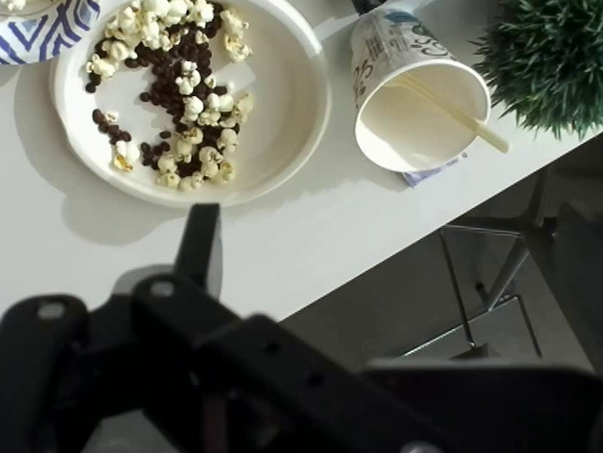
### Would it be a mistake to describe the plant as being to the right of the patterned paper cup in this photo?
no

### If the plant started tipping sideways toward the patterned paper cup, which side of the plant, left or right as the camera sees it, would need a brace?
left

